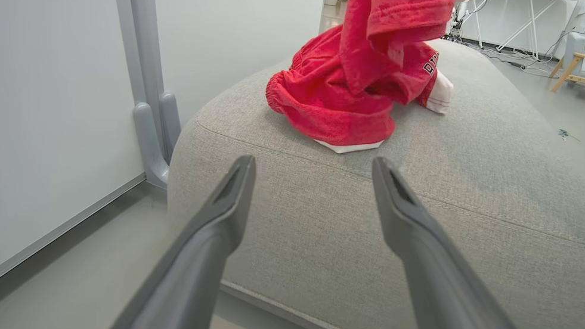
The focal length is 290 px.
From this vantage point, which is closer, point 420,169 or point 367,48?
point 367,48

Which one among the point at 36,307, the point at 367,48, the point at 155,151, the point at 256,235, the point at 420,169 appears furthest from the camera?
the point at 155,151

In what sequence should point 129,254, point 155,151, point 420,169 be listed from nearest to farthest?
point 420,169 < point 129,254 < point 155,151

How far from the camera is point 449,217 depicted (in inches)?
10.72

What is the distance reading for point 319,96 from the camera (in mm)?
312

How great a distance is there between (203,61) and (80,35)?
0.303m

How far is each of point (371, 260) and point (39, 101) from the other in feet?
1.624

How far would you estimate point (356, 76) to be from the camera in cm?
27.8

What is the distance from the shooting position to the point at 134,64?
0.539m

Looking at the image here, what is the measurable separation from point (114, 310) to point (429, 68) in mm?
585

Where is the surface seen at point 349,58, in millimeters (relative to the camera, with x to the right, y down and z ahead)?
(56, -102, 272)

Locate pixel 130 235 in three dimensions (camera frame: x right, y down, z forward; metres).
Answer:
(-0.326, 0.142, 0.600)

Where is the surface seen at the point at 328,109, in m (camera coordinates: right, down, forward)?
(0.039, -0.057, 0.298)

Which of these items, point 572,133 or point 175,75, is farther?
point 572,133

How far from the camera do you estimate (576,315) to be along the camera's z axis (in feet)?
0.838

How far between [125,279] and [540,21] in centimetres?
410.6

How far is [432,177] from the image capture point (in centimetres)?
28.8

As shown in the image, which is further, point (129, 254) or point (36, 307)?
point (129, 254)

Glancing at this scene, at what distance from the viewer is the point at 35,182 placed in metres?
0.444

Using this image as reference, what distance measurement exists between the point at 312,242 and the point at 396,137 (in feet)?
0.486

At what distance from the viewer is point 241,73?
875 mm

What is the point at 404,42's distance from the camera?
0.213m

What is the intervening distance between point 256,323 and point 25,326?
0.346m
